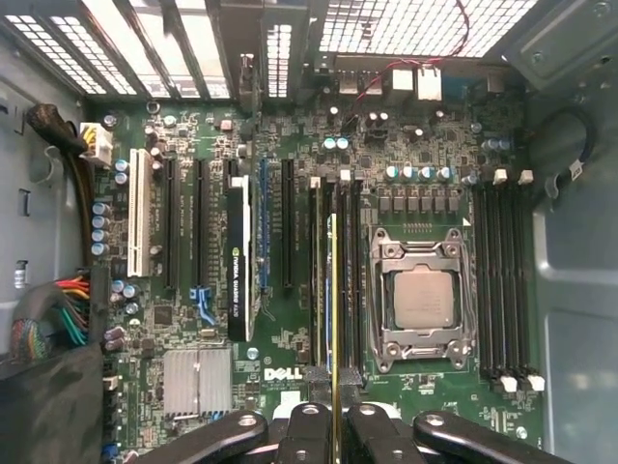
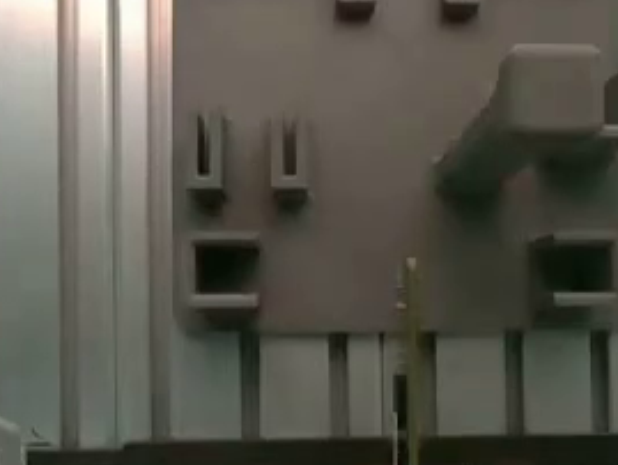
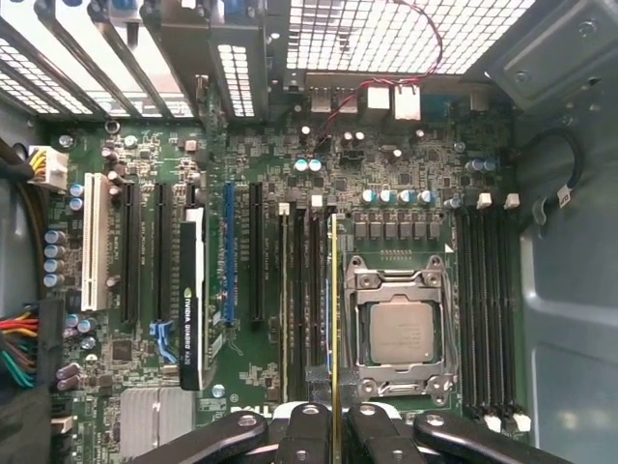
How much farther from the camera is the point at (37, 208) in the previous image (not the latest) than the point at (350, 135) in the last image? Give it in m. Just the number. 0.155
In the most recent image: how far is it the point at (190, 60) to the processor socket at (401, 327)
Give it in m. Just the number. 0.200
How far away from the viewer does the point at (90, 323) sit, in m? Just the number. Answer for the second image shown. 0.406
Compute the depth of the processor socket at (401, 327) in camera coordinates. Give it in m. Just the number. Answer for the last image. 0.254
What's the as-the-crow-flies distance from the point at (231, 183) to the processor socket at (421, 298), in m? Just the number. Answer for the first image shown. 0.155
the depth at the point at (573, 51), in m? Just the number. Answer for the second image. 0.275
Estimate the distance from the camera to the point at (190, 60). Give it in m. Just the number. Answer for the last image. 0.178
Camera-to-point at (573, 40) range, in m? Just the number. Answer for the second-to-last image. 0.419
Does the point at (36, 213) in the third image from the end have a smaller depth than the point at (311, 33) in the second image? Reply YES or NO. YES
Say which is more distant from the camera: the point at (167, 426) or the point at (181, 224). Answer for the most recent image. point at (167, 426)
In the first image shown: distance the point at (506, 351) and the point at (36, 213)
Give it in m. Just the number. 0.322
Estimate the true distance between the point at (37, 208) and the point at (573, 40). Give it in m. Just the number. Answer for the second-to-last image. 0.253
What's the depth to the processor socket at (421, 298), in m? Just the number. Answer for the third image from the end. 0.272
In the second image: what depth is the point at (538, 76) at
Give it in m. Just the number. 0.274
